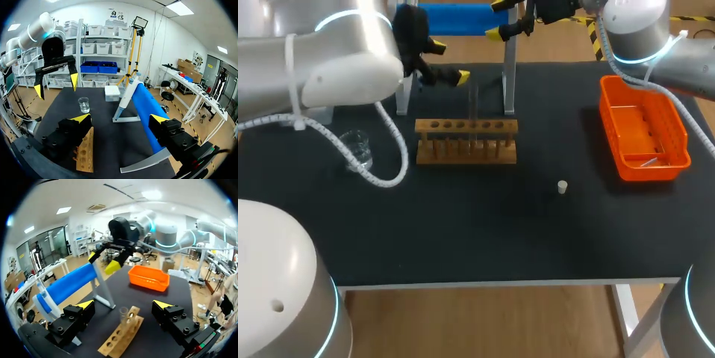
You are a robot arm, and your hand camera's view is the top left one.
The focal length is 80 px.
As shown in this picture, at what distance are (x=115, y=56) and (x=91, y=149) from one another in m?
1.70

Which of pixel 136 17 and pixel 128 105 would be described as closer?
pixel 128 105

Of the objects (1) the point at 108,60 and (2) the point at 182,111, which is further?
(1) the point at 108,60

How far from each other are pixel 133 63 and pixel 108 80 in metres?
0.90

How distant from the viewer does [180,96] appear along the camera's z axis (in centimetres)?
221.4

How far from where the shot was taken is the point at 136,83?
0.27m

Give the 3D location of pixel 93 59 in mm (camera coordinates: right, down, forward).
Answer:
(-735, -851, 2129)

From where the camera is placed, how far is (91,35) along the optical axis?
54.32 inches

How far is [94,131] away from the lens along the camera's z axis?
368 mm

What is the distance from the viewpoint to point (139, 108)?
237 millimetres

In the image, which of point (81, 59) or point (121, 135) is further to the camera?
point (81, 59)

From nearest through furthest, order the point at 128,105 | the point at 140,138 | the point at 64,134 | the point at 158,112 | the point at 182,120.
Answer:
the point at 64,134 → the point at 158,112 → the point at 140,138 → the point at 128,105 → the point at 182,120

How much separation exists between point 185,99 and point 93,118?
2919 mm

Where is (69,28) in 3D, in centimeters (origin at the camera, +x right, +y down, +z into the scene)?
(-111.5, -133.4, 118.3)

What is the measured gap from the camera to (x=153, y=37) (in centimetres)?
198.8

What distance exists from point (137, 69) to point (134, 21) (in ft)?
4.94

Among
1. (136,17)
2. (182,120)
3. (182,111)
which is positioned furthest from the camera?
(182,111)

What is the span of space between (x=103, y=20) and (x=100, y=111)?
231.2cm

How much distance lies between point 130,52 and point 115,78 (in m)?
0.91

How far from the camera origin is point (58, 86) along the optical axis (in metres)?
1.84

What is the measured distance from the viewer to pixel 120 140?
335 mm

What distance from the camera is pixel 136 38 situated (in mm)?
1920

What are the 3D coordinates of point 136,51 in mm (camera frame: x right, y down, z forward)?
(477, -1089, 2112)
